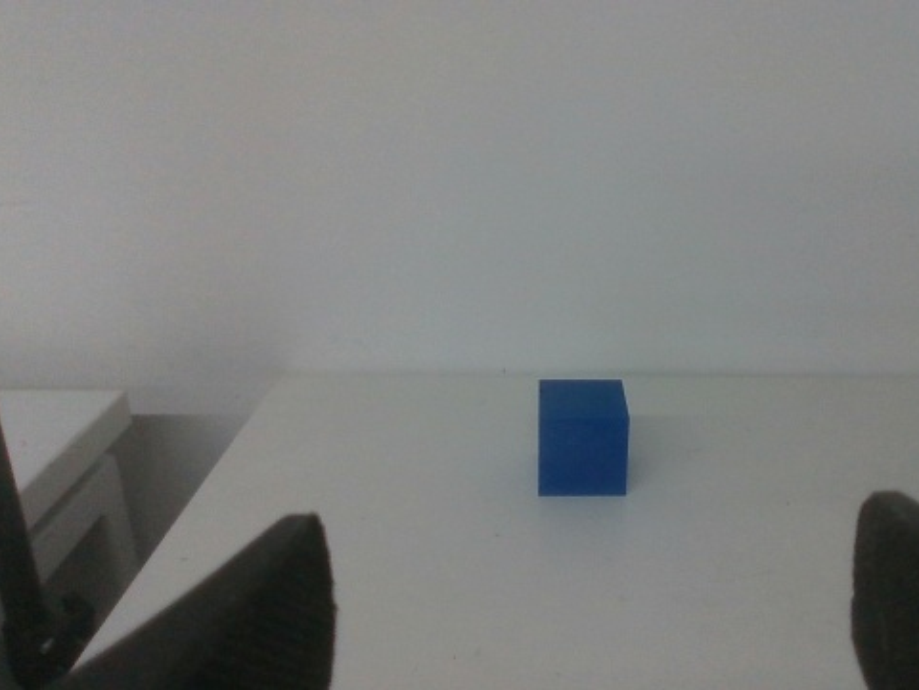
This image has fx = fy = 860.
max dimension of the blue cube: 6.9cm
the blue cube grasp width: 4.9cm
the blue cube depth (from camera): 47.9cm
